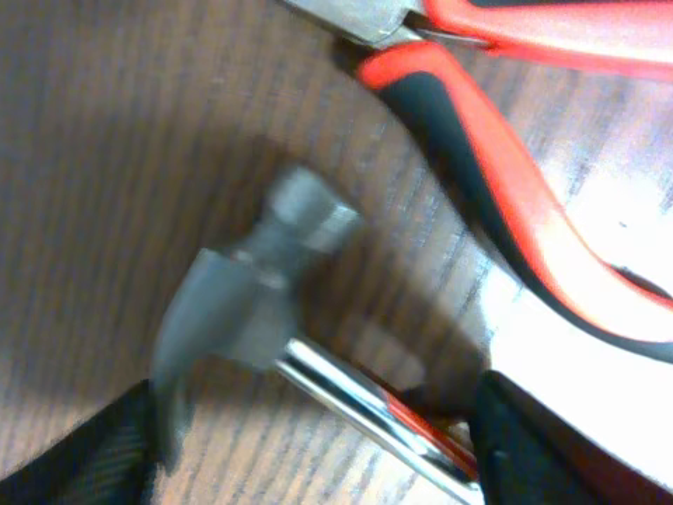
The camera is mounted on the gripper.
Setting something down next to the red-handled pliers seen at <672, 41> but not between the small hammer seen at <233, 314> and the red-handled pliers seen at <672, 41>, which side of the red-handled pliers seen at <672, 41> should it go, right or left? right
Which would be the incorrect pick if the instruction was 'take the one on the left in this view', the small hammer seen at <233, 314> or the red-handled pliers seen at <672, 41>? the red-handled pliers
